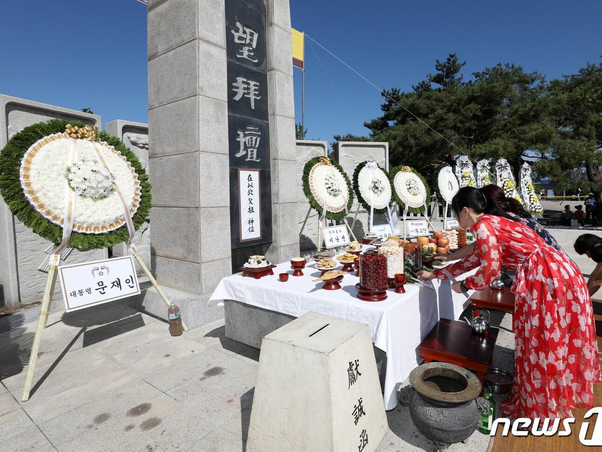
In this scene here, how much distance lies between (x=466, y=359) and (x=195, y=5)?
4927mm

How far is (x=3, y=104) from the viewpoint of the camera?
4455 mm

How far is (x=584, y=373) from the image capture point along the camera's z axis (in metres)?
2.18

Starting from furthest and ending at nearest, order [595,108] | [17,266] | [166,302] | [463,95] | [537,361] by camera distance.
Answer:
1. [463,95]
2. [595,108]
3. [17,266]
4. [166,302]
5. [537,361]

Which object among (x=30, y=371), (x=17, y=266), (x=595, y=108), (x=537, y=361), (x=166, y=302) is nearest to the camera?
(x=537, y=361)

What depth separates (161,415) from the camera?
2.50m

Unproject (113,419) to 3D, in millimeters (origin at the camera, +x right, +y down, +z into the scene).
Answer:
(-1369, 1412, 2478)

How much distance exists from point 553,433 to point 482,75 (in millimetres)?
24389

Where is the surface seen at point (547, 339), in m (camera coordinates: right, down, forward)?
(1.54, 0.71, 2.13)

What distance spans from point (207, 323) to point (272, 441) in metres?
2.72

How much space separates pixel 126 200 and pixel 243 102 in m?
2.39

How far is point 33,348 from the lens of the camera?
286 cm

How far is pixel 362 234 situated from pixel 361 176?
10.1 ft

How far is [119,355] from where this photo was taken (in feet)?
11.5

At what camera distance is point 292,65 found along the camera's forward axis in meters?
5.93

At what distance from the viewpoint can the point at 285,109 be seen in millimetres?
5784

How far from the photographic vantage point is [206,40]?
14.7ft

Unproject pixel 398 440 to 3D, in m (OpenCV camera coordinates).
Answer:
(0.63, 1.38, 2.20)

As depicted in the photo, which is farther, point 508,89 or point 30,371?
point 508,89

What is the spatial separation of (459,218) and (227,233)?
314cm

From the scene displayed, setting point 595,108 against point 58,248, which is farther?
point 595,108

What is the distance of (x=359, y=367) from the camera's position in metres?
1.95

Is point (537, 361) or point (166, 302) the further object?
point (166, 302)
